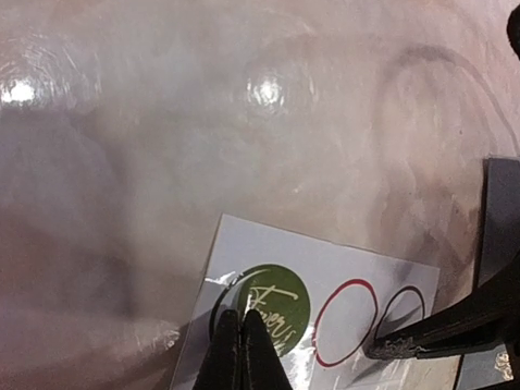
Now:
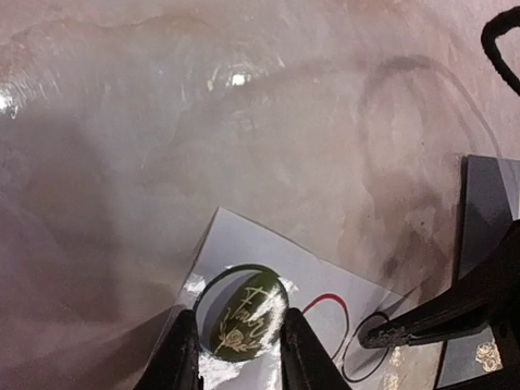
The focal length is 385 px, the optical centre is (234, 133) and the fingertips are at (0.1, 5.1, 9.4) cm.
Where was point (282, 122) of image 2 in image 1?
[336, 90]
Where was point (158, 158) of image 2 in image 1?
[217, 111]
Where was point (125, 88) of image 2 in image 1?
[195, 33]
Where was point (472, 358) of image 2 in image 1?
[491, 366]
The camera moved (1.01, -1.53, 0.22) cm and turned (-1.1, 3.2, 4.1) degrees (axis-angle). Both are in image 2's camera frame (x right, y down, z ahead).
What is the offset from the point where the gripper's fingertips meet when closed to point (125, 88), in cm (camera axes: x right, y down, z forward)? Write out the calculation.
Same point in image 1: (195, 33)
Lens distortion: small
Corrected for the turn = (195, 33) rotated by (1.1, -3.2, -4.1) degrees = (165, 28)
Shift in y = 28 - 88 = -60 px
Pixels from centre = 28 - 133 = -105 px
Depth = (focal length · move down - pixels from centre · move ahead) / shift = (385 · (-1.53) - (-105) · 0.22) / (-60) = (-589.05 - (-23.1)) / (-60) = -565.95 / (-60) = 9.4 cm
Right of the camera = (x - centre x) · depth / focal length = (125 - 234) · 9.4 / 385 = -2.7 cm
Down from the camera = (y - centre y) · depth / focal length = (88 - 133) · 9.4 / 385 = -1.1 cm
Offset = (right, down, depth) - fingertips = (-2.7, -1.1, 9.4) - (0.1, 5.1, 9.4) = (-2.8, -6.2, 0.0) cm
If I closed now, would that point be between the fingertips? no
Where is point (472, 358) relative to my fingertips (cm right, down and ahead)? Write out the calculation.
Same point in image 1: (491, 366)
Lens distortion: too large to triangulate
Depth ≈ 18.9 cm
Right of the camera ≈ 15.7 cm
Down from the camera ≈ 14.8 cm
Offset = (right, down, depth) - fingertips = (15.7, 14.8, 18.9) - (0.1, 5.1, 9.4) = (15.6, 9.7, 9.5) cm
If I closed now, would that point be between the fingertips? no
